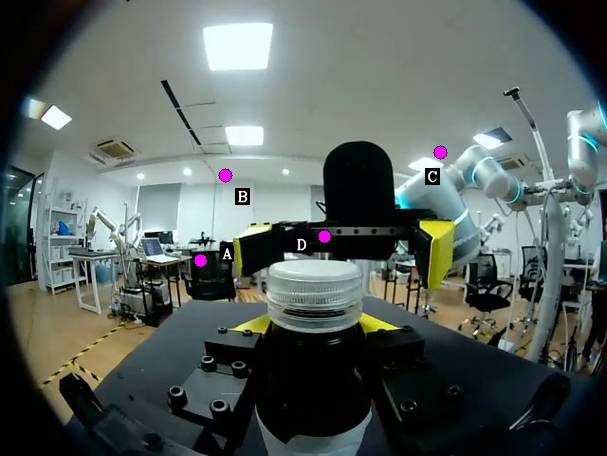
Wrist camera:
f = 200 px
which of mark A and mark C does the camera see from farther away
mark C

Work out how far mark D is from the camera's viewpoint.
20 cm

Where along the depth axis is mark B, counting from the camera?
384 cm

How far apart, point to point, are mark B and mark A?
274 cm

